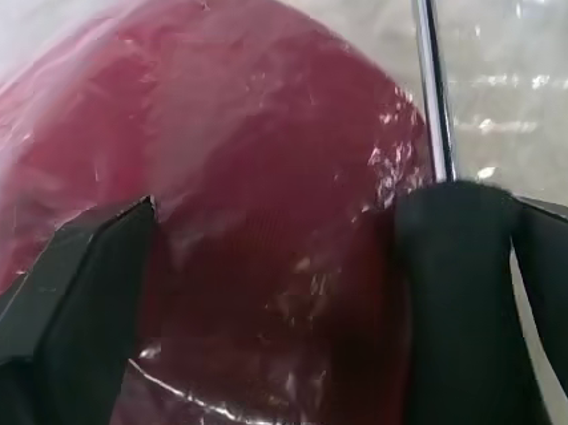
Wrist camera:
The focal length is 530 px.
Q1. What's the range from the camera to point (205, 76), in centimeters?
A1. 10.9 cm

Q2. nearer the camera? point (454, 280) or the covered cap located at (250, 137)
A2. point (454, 280)

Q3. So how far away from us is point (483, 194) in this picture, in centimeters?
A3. 8.8 cm

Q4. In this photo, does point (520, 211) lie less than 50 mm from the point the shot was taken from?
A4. nope

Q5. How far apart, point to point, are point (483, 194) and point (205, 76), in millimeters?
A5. 60 mm

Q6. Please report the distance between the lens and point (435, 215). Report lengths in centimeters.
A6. 8.7 cm

